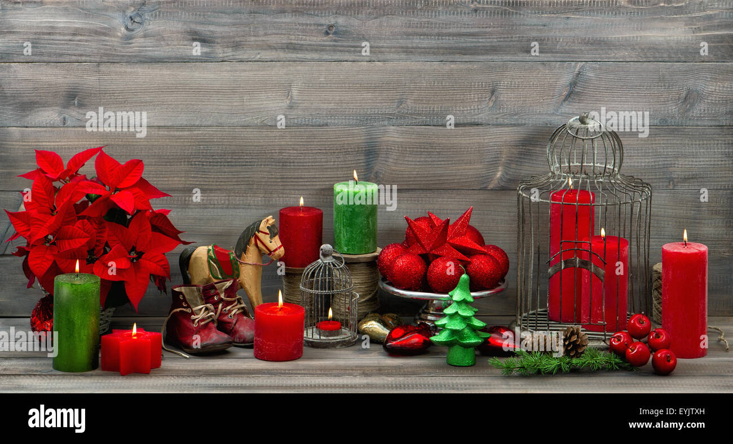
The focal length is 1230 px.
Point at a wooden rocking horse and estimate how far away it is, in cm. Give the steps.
Location: (234, 259)
Opposite edges: (182, 275), (281, 245)
Size in the image = √((281 - 182)² + (275 - 245)²) = 103 px
Actual size ≈ 16.5 cm
Depth = focal length · actual size / size in the image = 1230 · 16.5 / 103 = 197.0 cm
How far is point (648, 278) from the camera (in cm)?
201.1
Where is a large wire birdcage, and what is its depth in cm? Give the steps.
Location: (583, 236)
Opposite edges: (578, 324), (587, 116)
Size in the image = √((587 - 578)² + (324 - 116)²) = 208 px
Actual size ≈ 33.5 cm
Depth = focal length · actual size / size in the image = 1230 · 33.5 / 208 = 198.1 cm
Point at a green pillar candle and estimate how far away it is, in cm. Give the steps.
Location: (76, 322)
Opposite edges: (76, 273), (76, 371)
Size in the image = 371 - 273 = 98 px
Actual size ≈ 14.2 cm
Depth = focal length · actual size / size in the image = 1230 · 14.2 / 98 = 178.2 cm
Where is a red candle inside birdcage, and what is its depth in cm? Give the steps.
Location: (569, 248)
Opposite edges: (568, 321), (571, 178)
Size in the image = √((571 - 568)² + (321 - 178)²) = 143 px
Actual size ≈ 22.6 cm
Depth = focal length · actual size / size in the image = 1230 · 22.6 / 143 = 194.4 cm
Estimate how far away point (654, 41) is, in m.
2.043
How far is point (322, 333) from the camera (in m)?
1.946
